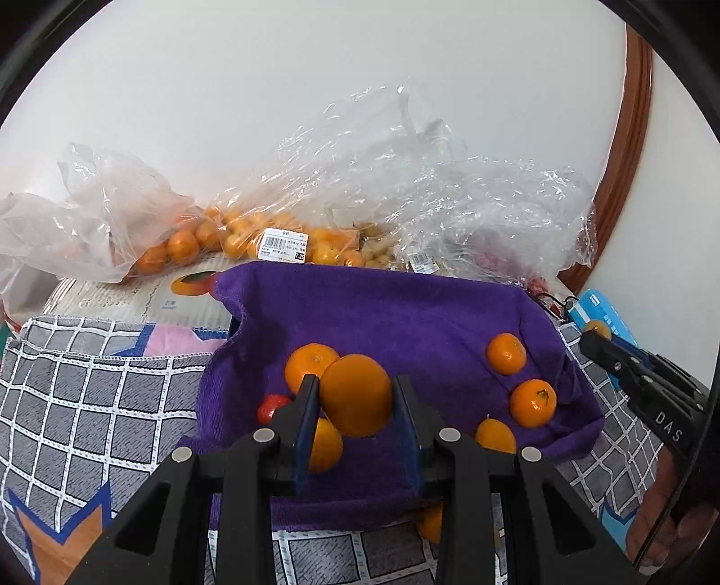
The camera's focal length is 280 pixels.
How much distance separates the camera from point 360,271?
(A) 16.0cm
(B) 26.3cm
B
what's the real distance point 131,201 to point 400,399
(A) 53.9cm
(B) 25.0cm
B
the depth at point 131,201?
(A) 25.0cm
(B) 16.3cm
B
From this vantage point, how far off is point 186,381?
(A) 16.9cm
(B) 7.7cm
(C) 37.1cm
A
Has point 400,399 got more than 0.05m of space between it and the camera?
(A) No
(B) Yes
B
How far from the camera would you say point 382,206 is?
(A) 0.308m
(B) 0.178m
A
